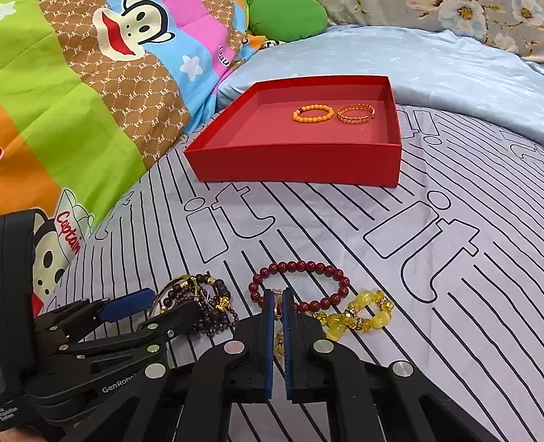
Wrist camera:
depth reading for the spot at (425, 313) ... 5.7 in
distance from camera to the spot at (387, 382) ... 2.3 in
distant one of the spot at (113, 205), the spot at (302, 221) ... the spot at (113, 205)
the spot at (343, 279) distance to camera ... 6.9 in
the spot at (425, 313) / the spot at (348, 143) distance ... 6.0 in
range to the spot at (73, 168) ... 12.4 in
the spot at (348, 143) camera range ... 8.3 in
